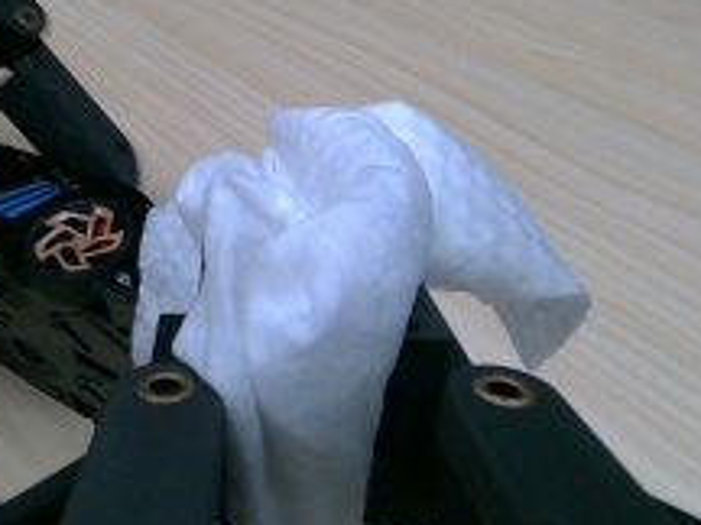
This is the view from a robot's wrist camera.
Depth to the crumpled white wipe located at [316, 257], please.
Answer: 7.5 centimetres
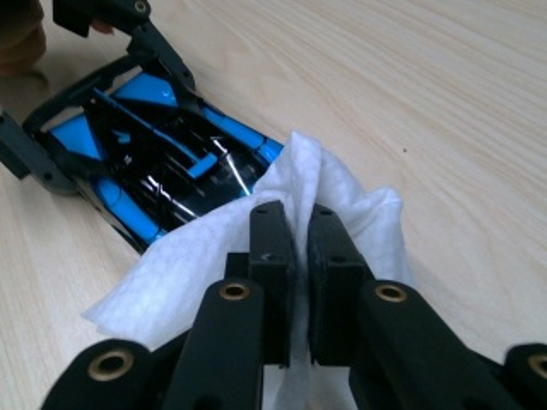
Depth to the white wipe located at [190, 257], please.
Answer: 8.9 centimetres
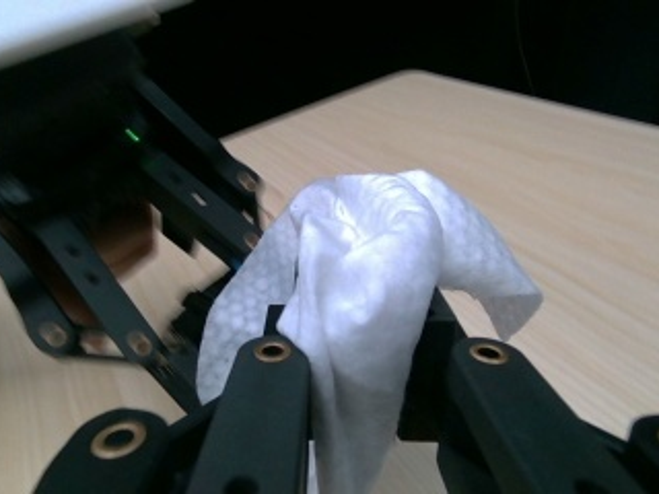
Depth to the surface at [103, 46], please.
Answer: 10.0 centimetres
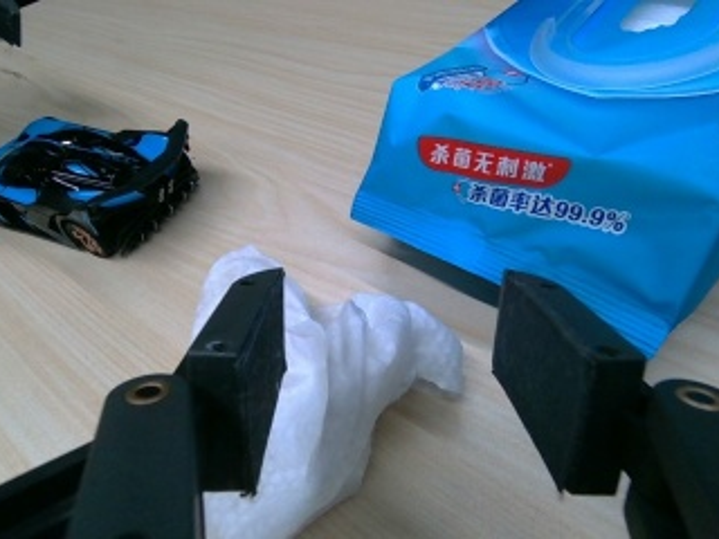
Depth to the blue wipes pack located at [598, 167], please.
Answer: 13.1 centimetres
